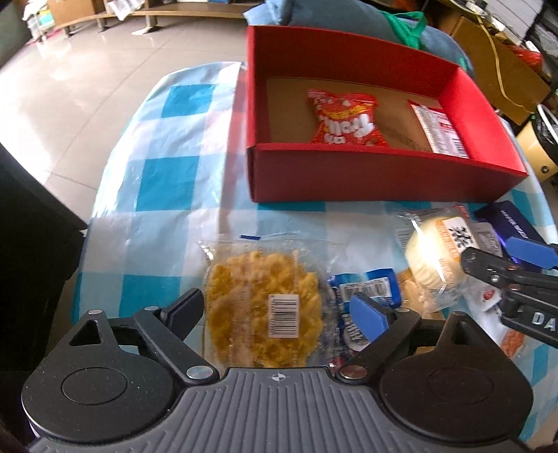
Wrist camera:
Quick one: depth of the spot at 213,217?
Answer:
about 19.8 cm
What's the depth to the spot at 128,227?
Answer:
about 19.5 cm
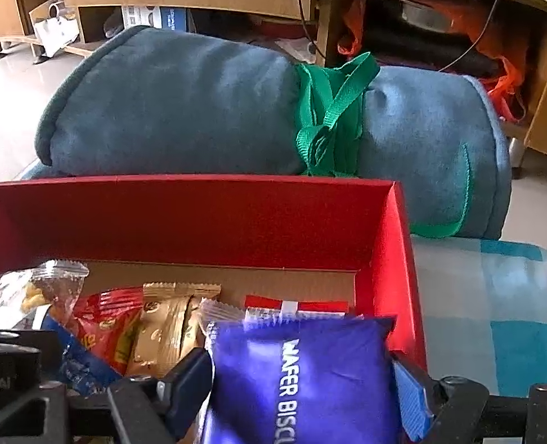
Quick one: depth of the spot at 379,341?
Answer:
about 12.3 cm
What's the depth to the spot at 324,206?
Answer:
about 23.9 cm
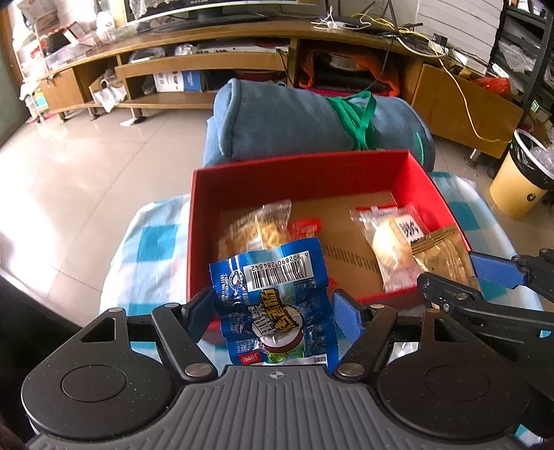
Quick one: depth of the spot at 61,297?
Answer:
about 51.6 cm
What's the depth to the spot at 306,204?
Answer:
about 33.8 cm
